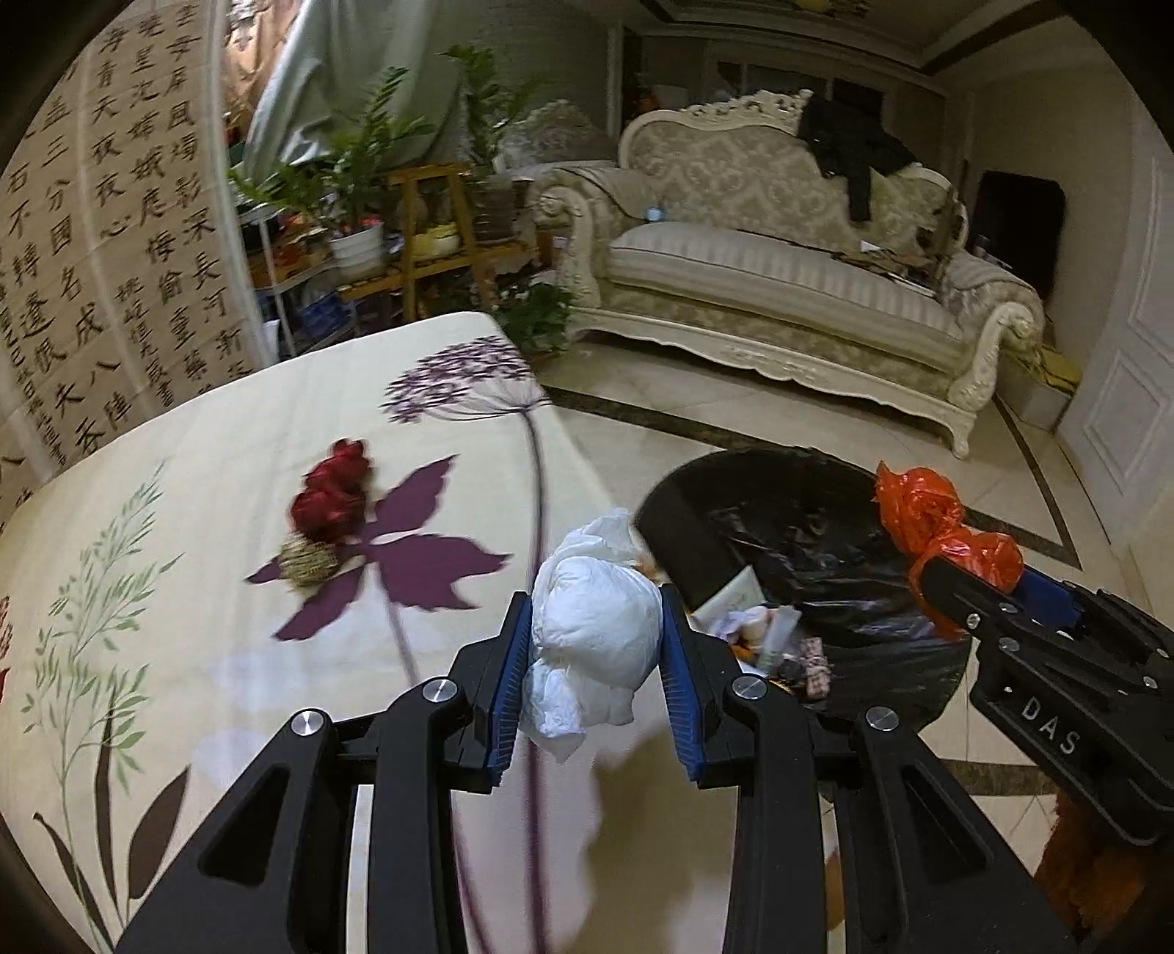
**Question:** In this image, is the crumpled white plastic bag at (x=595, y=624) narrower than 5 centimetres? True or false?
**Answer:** true

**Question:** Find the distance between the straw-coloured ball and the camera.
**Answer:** 17.4 centimetres

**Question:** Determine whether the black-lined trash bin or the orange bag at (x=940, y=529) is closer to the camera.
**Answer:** the orange bag

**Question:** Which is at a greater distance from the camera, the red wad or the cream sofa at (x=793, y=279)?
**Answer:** the cream sofa

